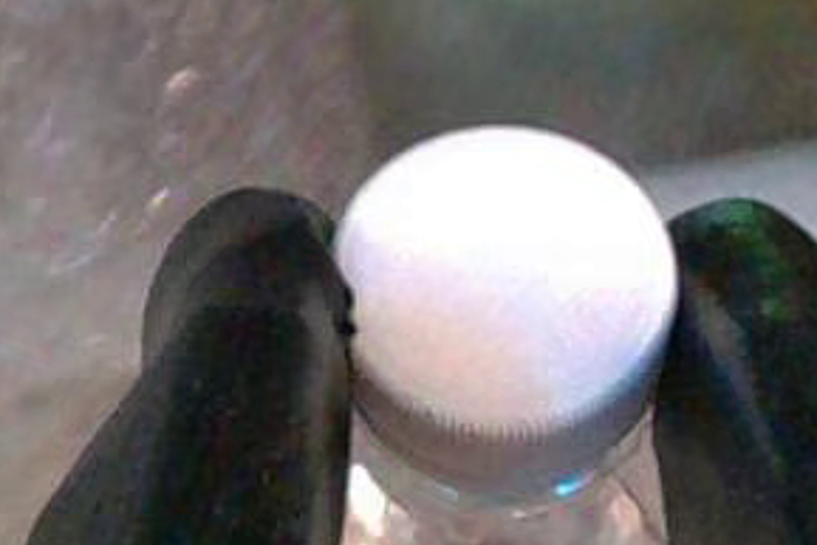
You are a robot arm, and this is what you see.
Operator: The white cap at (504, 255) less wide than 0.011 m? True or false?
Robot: False
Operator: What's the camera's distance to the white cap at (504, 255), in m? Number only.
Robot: 0.092
